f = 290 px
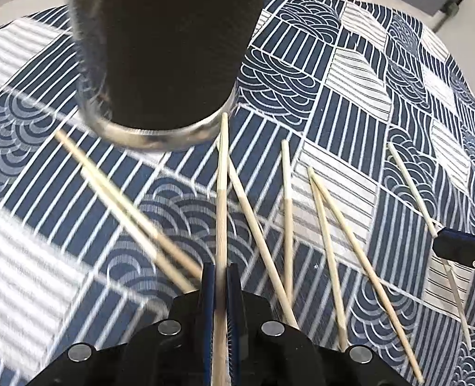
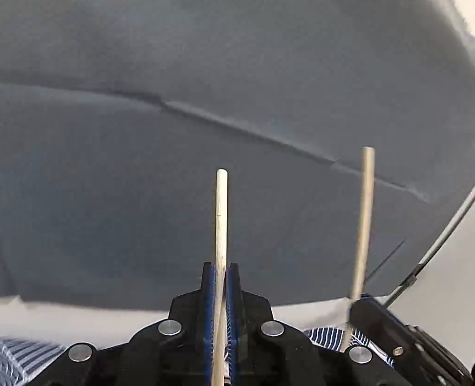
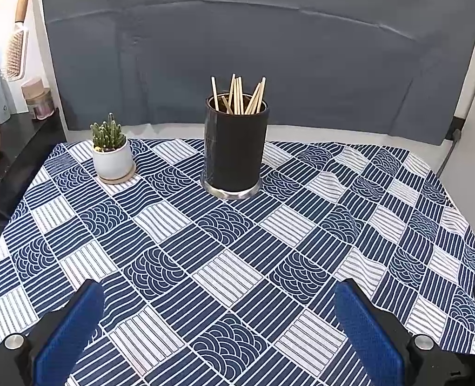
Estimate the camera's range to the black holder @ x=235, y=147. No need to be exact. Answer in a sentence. The black holder @ x=235, y=147 sits about 462 mm away.
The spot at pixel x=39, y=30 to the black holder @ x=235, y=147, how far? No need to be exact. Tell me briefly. About 569 mm, straight-line.
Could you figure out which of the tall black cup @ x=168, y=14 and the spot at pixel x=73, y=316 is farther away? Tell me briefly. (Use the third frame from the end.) Looks like the spot at pixel x=73, y=316.
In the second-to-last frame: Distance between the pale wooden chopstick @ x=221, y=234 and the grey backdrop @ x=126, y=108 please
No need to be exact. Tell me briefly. Somewhere around 146 mm.
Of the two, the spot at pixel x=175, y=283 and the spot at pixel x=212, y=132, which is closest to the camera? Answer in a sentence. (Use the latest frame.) That's the spot at pixel x=175, y=283.
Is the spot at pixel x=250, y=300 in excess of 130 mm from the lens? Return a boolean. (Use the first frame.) false
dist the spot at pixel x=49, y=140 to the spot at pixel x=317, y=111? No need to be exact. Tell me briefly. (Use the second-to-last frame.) ~257 mm
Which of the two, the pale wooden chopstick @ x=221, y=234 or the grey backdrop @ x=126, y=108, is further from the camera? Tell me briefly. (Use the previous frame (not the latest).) The grey backdrop, by depth.
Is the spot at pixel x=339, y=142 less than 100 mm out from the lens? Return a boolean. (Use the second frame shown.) false
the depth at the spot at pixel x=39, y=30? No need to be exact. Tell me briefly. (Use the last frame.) Looks like 486 mm.
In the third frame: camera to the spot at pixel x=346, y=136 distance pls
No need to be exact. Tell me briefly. 771 mm.
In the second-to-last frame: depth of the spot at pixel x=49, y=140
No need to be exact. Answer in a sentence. It's about 202 mm away.
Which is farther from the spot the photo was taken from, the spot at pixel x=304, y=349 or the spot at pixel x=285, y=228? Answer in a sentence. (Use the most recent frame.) That's the spot at pixel x=285, y=228.
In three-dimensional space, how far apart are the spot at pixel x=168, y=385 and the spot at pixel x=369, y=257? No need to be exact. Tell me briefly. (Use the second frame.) approx 556 mm
